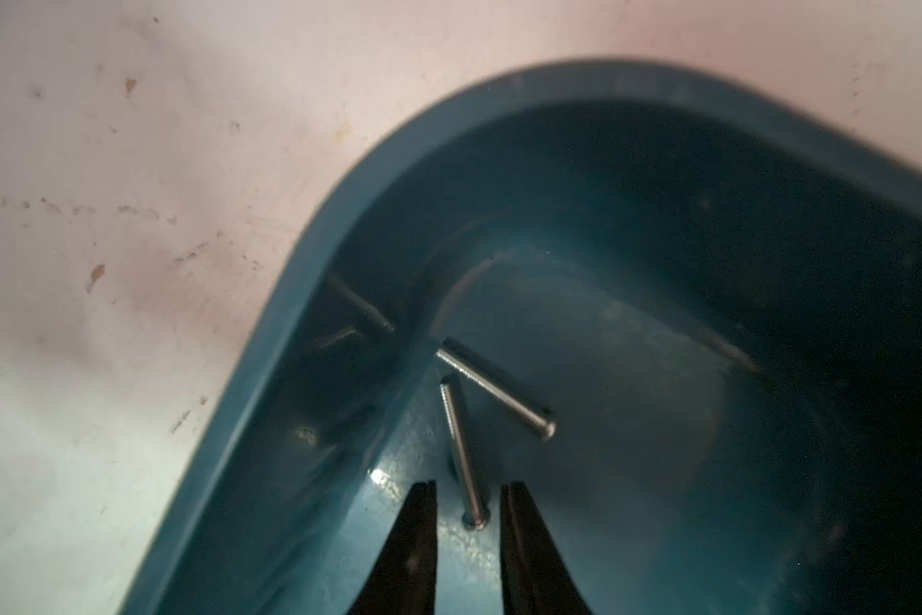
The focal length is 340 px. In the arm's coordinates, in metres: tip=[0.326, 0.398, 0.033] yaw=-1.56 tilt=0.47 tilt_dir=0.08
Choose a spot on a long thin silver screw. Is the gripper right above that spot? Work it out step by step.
Long thin silver screw: pixel (524, 408)
Where the gripper would land: (483, 473)
Offset right in the picture ≈ 0.013 m
Offset up in the picture ≈ 0.020 m
Picture right, in the arm's axes = (cos(yaw), sin(yaw)) = (cos(-1.56), sin(-1.56)) = (0.011, -1.000)
Picture up, in the arm's axes = (-sin(yaw), cos(yaw)) = (1.000, 0.011)
Move = offset right × picture right + offset up × picture up = 0.013 × (0.011, -1.000) + 0.020 × (1.000, 0.011) = (0.020, -0.013) m
Goal = tip + move = (0.326, 0.398) + (0.020, -0.013) = (0.346, 0.385) m
Length of the move = √(0.020² + (-0.013)²) = 0.024 m
Lined up (within 0.02 m)? 0.024 ≥ 0.02, so no
